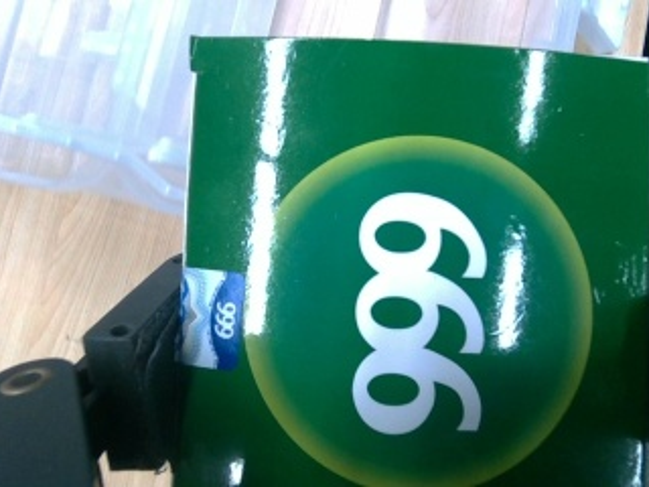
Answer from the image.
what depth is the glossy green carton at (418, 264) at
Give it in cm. Around 7.1 centimetres.
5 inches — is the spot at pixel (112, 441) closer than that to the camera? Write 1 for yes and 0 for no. 1
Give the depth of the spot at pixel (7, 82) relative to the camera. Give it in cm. Around 34.1 centimetres.
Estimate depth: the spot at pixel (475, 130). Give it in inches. Around 2.8 inches.
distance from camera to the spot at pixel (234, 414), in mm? Around 75 millimetres.
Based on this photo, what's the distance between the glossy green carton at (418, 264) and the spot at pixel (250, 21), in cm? Around 29.6 centimetres.
